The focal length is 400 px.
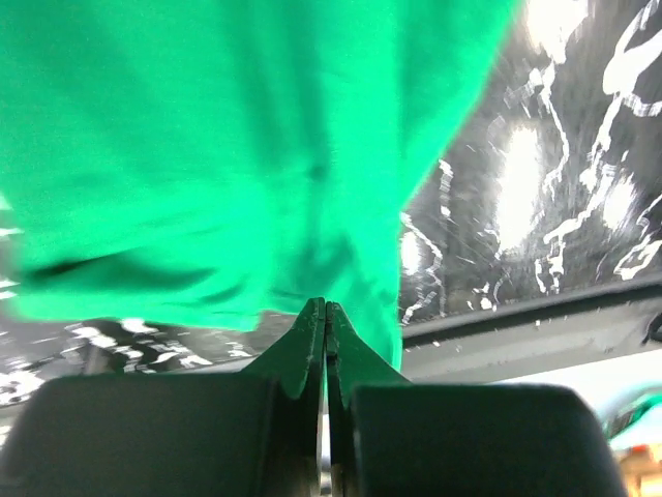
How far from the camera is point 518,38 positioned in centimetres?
15.1

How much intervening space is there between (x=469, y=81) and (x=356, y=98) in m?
0.043

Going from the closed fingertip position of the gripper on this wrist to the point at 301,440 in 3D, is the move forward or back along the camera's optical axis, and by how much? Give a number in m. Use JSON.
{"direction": "back", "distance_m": 0.095}

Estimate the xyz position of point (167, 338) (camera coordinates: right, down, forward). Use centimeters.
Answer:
(-12.0, 6.2, 29.1)

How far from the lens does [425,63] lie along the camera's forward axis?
0.479ft

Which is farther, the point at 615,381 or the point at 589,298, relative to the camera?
the point at 615,381

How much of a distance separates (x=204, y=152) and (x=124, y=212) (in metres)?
0.047

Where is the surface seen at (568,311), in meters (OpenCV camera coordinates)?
(0.195, 0.049, 0.331)

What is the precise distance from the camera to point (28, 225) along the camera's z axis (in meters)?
0.170

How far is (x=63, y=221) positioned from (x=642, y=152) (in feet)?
0.913

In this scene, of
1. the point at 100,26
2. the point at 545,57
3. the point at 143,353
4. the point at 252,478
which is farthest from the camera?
the point at 143,353

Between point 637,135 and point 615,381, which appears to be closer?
point 637,135

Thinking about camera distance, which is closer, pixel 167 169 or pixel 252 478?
pixel 252 478

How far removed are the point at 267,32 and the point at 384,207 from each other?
0.095 m

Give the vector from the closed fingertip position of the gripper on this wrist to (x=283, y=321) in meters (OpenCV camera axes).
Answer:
(-0.033, 0.030, 0.142)

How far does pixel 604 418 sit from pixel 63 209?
2.336ft

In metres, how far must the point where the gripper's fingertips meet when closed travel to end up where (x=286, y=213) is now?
0.067

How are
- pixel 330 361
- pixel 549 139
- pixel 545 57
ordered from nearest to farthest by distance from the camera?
1. pixel 330 361
2. pixel 545 57
3. pixel 549 139

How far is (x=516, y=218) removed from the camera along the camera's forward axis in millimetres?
232

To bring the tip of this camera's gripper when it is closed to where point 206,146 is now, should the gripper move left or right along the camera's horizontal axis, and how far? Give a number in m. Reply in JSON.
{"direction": "left", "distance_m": 0.050}

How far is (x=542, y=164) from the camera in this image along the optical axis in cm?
20.1

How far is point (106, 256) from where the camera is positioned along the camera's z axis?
0.198 meters

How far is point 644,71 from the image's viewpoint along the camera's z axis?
168mm

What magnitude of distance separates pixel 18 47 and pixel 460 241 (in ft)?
0.723

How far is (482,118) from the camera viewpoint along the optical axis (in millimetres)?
176

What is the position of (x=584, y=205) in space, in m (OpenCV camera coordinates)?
(0.145, -0.027, 0.229)

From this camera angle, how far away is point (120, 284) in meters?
0.207
